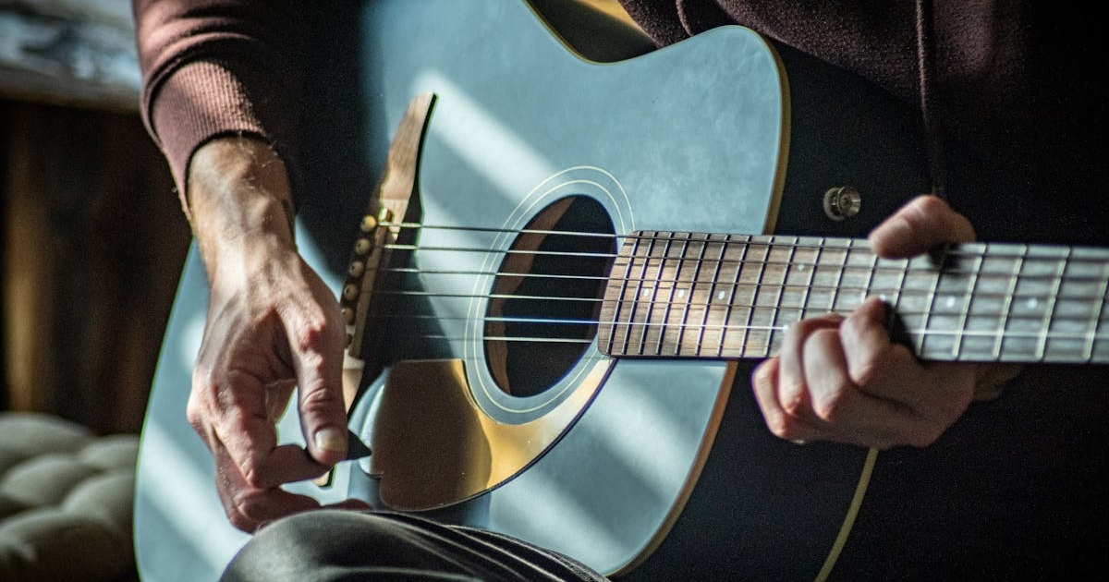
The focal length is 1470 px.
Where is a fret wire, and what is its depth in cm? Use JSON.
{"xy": [638, 289], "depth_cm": 64.4}
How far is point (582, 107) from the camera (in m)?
0.724
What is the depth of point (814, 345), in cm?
56.6
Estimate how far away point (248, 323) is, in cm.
74.8
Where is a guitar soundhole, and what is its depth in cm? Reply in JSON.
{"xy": [549, 296], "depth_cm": 68.7}
